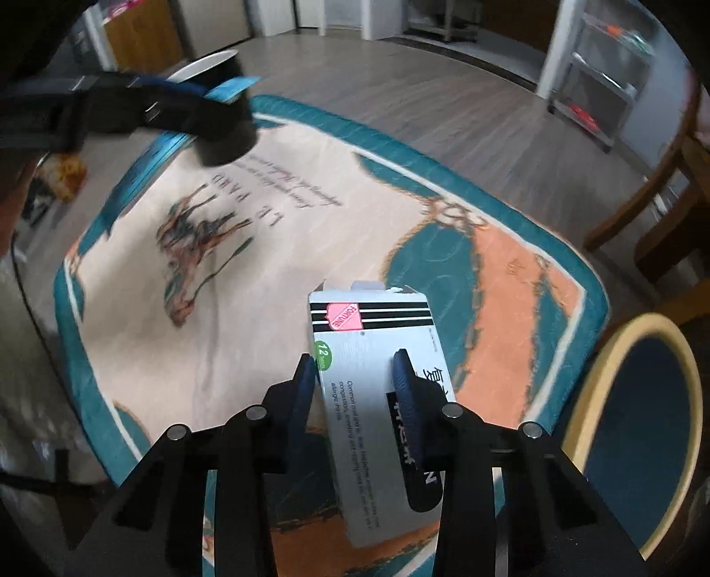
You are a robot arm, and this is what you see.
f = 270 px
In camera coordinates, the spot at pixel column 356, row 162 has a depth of 0.232 metres.
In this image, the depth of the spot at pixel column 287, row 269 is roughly 0.190 metres.
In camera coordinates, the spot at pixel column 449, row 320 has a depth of 0.168 metres.
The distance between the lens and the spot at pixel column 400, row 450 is 0.108 metres.
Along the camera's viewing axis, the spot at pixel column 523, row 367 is 0.147 metres out.
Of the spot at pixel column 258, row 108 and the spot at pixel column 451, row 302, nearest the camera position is the spot at pixel column 451, row 302.
